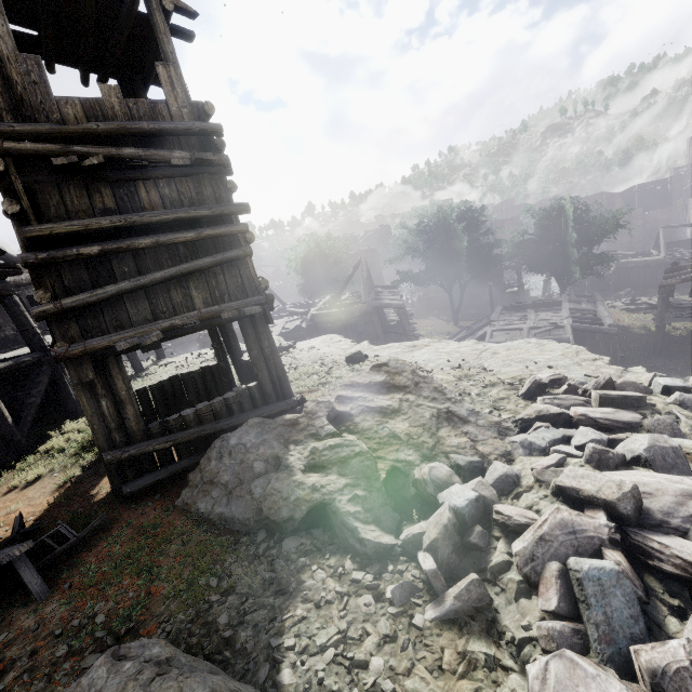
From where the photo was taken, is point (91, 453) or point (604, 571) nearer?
point (604, 571)

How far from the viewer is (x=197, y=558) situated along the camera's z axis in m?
4.53

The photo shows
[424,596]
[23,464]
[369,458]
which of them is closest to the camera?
[424,596]

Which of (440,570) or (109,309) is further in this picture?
(109,309)

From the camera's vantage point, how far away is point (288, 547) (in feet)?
14.9

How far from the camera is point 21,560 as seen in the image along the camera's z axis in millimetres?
4750

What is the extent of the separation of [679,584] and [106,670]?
485cm

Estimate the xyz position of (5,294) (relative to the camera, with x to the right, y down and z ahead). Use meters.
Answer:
(-10.11, -1.53, 10.29)

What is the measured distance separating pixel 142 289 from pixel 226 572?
4.80 m

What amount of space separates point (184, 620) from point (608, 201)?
80888 millimetres

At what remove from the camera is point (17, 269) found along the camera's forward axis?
1070 centimetres

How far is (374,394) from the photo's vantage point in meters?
6.20

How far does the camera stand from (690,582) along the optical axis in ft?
9.37

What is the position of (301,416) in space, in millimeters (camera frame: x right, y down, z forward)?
(-784, 1238, 6047)

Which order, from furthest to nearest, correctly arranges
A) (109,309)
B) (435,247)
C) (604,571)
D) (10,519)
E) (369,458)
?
(435,247)
(10,519)
(109,309)
(369,458)
(604,571)

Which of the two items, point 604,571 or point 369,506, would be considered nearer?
point 604,571

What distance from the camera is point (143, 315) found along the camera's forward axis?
629cm

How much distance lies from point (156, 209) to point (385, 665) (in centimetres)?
735

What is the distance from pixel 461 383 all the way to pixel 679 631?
5.75 meters

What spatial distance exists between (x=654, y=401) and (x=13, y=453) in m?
14.3

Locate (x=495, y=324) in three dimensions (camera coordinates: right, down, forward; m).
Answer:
(10.75, -1.51, 24.83)

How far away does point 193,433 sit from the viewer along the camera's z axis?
6.75m

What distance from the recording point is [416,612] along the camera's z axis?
3.46 m
